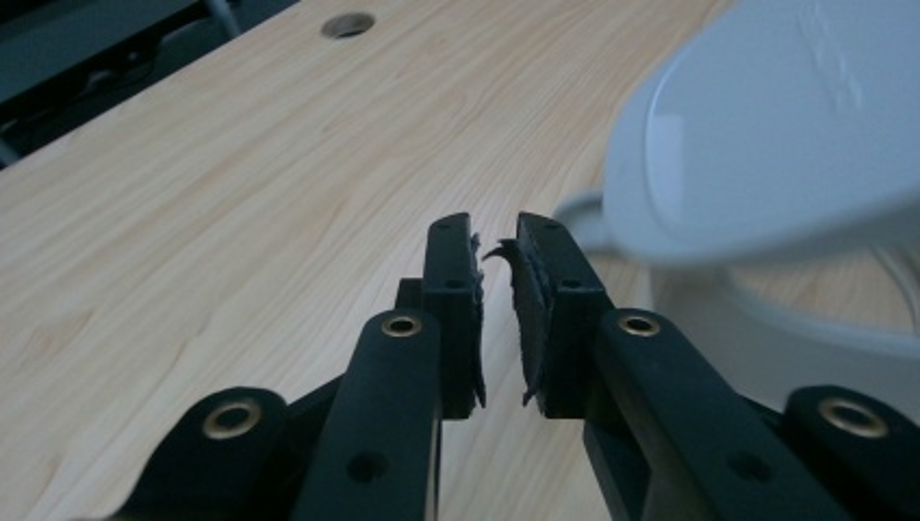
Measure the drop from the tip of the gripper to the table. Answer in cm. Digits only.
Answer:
10
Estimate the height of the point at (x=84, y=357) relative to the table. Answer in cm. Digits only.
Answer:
0
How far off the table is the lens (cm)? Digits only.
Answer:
19
